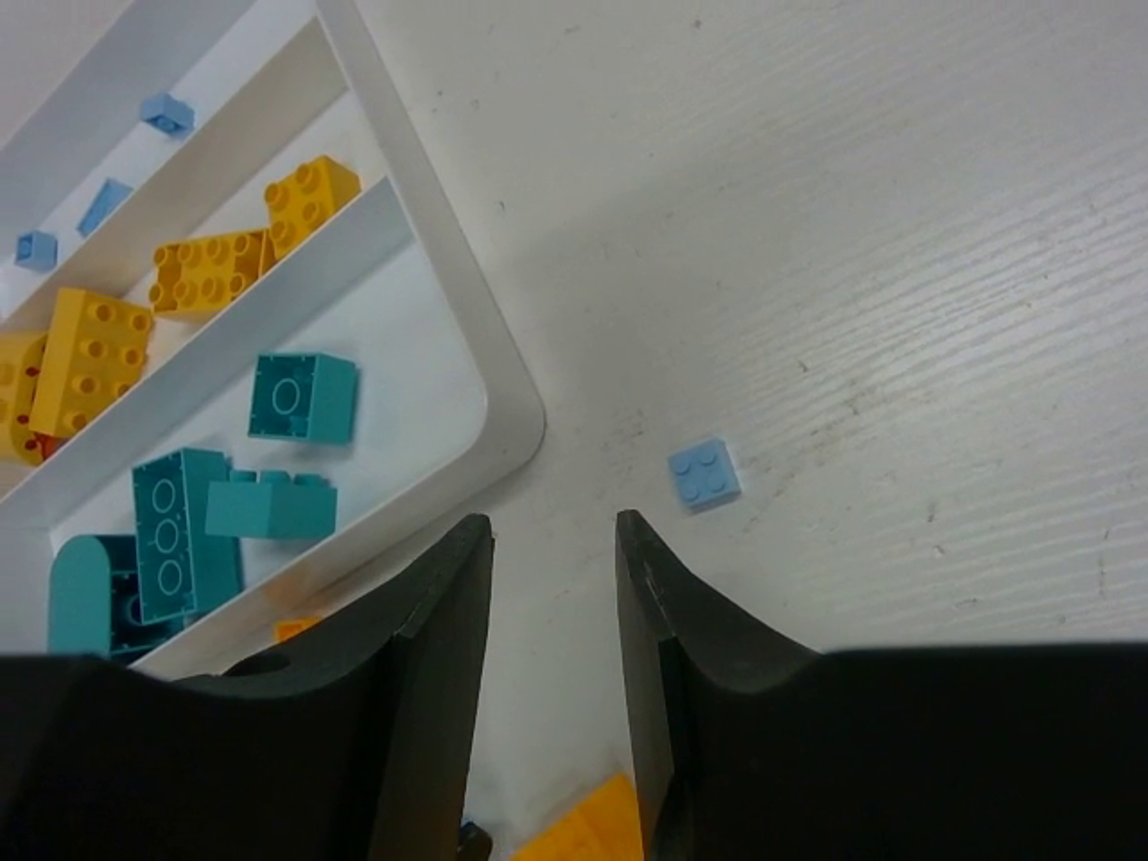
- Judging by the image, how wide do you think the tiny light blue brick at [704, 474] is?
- 1.7 centimeters
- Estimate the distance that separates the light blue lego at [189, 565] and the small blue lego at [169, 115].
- 20.5 centimeters
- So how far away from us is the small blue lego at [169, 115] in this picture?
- 31.9 centimeters
